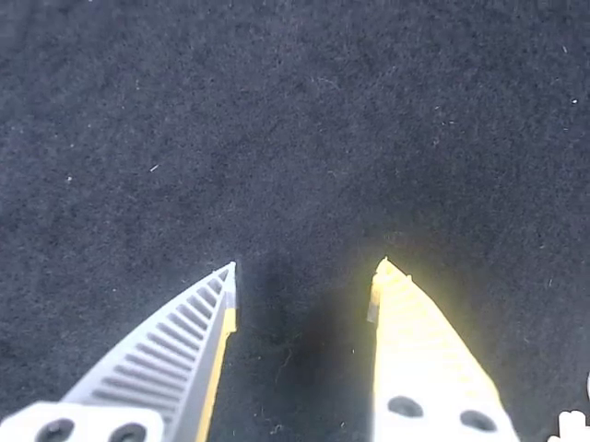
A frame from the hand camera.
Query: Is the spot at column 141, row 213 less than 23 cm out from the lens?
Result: Yes
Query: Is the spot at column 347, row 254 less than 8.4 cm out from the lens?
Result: No
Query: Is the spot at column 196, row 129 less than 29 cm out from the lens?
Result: Yes
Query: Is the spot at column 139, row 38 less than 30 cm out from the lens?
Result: Yes
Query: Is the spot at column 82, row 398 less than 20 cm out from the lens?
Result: Yes
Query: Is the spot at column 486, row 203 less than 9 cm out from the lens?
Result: No
